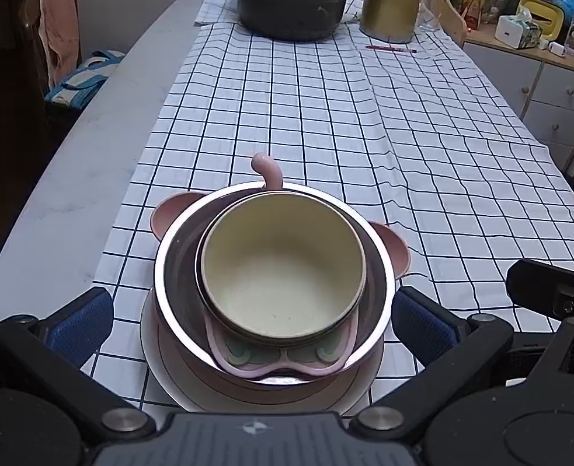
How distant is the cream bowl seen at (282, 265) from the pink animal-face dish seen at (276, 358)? 7.9cm.
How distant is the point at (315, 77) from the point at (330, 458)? 77.9cm.
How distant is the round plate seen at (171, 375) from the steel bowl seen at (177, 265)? 8.8cm.
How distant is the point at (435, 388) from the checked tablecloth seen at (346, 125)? 61.8cm.
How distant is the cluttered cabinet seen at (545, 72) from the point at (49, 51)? 151.3cm.
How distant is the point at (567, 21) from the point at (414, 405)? 157.9cm.
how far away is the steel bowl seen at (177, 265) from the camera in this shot 33.5cm.
